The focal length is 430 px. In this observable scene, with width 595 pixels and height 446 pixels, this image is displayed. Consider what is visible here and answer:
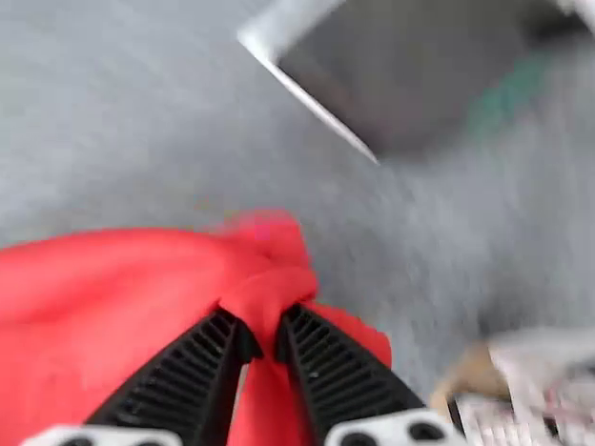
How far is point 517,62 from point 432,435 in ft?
1.129

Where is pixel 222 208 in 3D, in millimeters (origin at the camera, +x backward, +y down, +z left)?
(-327, -11, 57)

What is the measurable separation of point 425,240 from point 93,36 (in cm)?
31.4

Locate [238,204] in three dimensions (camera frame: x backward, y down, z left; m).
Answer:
(-0.328, -0.014, 0.044)

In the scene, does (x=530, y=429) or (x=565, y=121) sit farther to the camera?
(x=565, y=121)

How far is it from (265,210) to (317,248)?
48 millimetres

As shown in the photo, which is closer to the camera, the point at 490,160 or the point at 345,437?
the point at 345,437

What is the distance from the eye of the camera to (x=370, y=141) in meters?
0.323

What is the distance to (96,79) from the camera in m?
0.350

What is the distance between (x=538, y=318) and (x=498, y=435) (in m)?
0.086

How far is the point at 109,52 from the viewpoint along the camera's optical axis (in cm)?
35.6

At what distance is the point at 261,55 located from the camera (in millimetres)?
350

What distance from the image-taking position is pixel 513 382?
0.300 m

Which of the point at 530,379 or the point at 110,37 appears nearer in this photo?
the point at 530,379

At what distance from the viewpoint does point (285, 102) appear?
1.133 ft

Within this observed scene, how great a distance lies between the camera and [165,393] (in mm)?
88

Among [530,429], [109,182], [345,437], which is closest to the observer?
[345,437]

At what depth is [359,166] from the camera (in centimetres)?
33.4

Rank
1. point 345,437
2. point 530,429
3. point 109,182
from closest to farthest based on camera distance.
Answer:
point 345,437 → point 530,429 → point 109,182

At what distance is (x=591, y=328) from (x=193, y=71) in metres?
0.355

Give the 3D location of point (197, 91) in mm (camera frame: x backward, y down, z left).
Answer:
(-348, -106, 80)

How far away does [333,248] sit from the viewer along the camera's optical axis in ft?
1.055

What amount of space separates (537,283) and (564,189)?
76 millimetres
